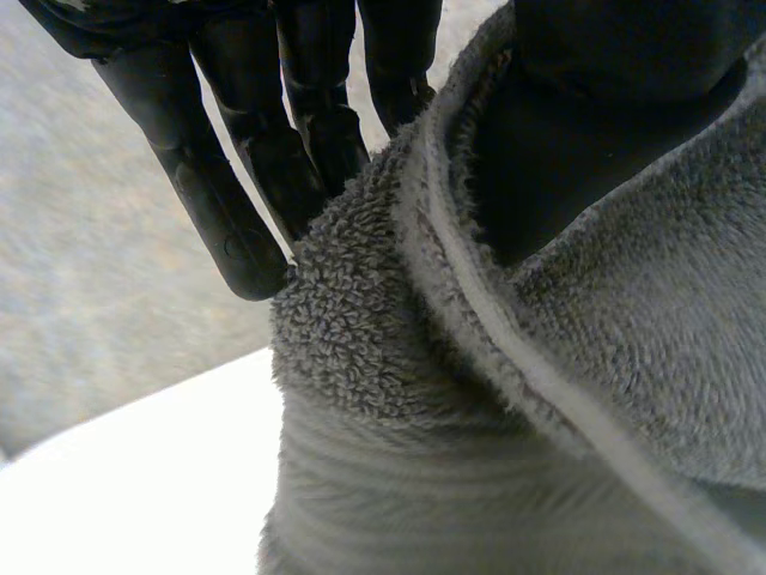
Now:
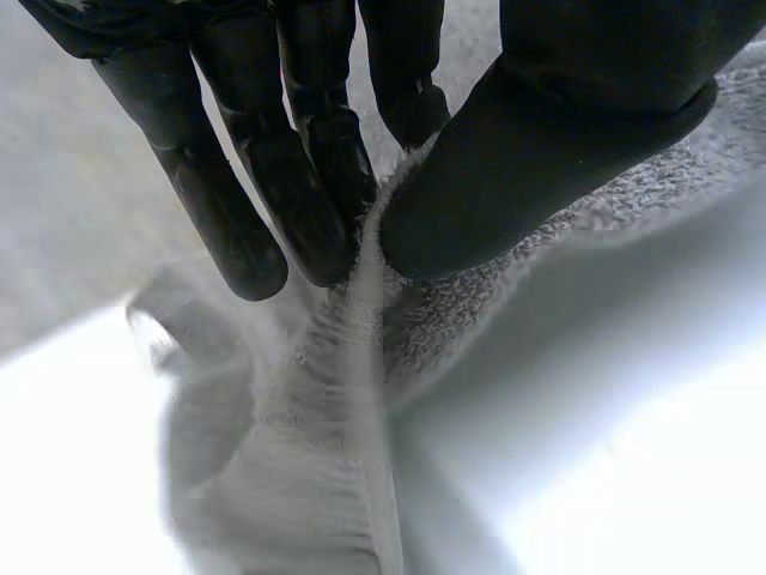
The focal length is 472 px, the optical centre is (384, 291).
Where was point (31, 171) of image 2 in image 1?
[117, 259]
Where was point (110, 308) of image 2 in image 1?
[165, 389]
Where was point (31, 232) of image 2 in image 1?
[108, 313]
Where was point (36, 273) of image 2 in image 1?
[106, 350]
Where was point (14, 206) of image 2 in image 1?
[98, 289]
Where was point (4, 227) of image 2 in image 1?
[86, 306]
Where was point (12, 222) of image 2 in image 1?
[93, 303]
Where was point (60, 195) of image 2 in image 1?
[137, 281]
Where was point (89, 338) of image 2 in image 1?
[138, 419]
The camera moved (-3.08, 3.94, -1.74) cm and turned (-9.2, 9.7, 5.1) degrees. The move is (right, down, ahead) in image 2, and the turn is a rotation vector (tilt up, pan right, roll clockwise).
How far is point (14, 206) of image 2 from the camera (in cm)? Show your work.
Match in image 1: (98, 289)
Lens distortion: small
With the camera's turn undone = (98, 289) rotated by (9.2, -9.7, -5.1) degrees = (-31, 240)
Disparity in x = -31 - 14 = -45 px
Pixels from centre = -31 - 384 = -415 px
Depth = (focal length * move right - pixels from centre * move ahead) / disparity = (472 * (-3.08) - (-415) * (-1.74)) / (-45) = (-1453.76 - 722.1) / (-45) = -2175.86 / (-45) = 48.4 cm
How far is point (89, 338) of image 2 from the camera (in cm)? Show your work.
Match in image 1: (138, 419)
Lens distortion: small
With the camera's turn undone = (138, 419) rotated by (9.2, -9.7, -5.1) degrees = (48, 376)
Disparity in x = 48 - 89 = -41 px
Pixels from centre = 48 - 384 = -336 px
Depth = (focal length * move right - pixels from centre * move ahead) / disparity = (472 * (-3.08) - (-336) * (-1.74)) / (-41) = (-1453.76 - 584.64) / (-41) = -2038.4 / (-41) = 49.7 cm
